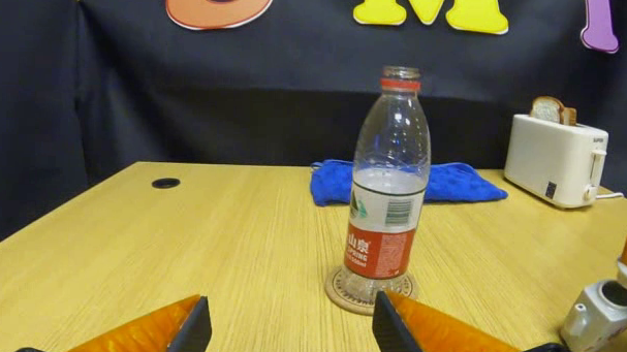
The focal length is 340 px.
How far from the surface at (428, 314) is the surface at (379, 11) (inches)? I get 24.5 inches.
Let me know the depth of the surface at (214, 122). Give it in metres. The surface at (214, 122) sits about 0.650 metres away.
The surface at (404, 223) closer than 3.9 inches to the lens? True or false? false
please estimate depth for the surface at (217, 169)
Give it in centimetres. Looks like 63.5 centimetres.
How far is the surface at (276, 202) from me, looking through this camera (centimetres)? It's 48.2 centimetres away.
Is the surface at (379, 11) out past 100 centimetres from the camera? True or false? false
